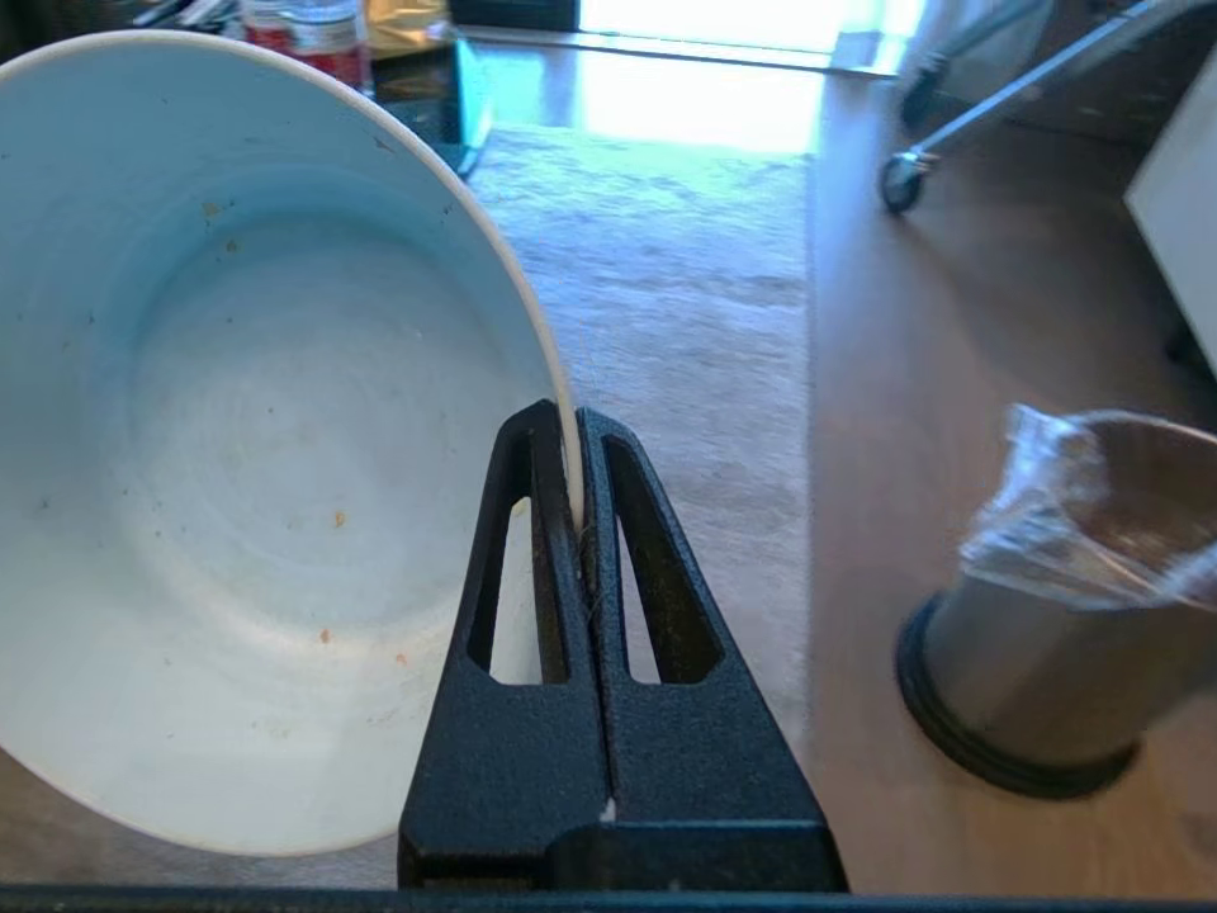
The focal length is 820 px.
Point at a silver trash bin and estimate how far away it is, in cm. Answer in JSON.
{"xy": [1132, 585], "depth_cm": 55.8}
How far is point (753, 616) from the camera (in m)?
0.905
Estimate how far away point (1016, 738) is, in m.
0.755
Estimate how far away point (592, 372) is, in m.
1.183
